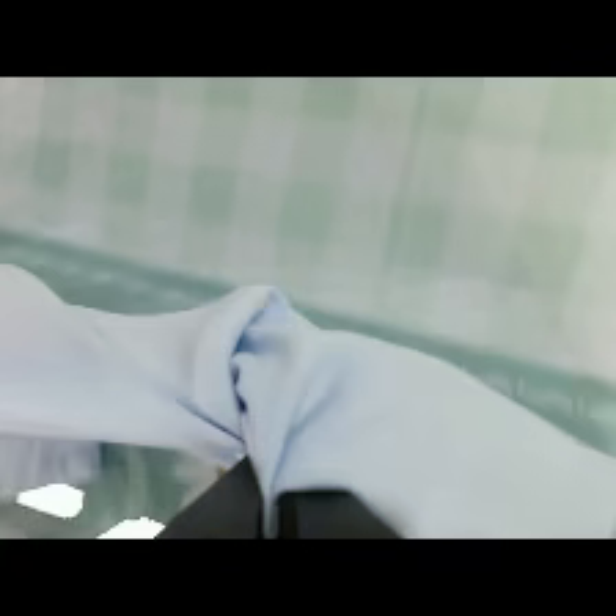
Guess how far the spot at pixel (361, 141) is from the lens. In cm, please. 42.8
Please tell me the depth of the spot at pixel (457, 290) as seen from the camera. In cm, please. 41.1
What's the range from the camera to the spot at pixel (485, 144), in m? 0.396
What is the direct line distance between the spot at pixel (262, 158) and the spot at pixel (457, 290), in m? 0.169
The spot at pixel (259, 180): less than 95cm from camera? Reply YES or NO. YES
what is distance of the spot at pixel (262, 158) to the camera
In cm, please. 45.8
